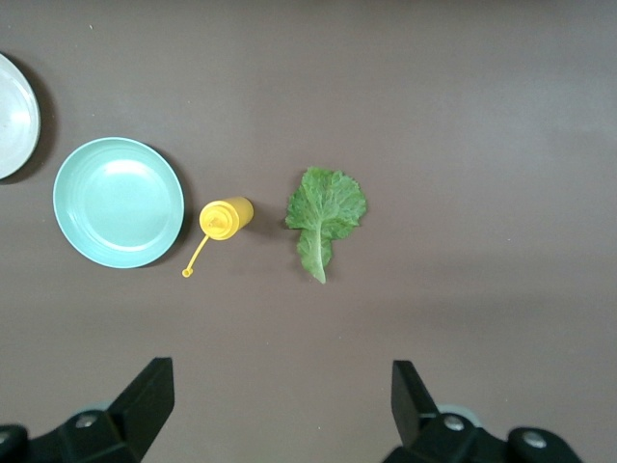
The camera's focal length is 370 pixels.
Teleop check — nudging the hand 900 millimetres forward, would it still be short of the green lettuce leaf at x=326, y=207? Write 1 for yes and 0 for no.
0
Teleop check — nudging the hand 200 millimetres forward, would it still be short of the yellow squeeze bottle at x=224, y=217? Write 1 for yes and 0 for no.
1
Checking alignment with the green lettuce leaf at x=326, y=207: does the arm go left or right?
right
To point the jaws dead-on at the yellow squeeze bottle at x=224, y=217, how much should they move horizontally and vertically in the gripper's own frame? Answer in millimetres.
88 to the left, 46 up
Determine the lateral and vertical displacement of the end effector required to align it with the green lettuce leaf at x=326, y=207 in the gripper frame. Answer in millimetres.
38 to the right, 51 up
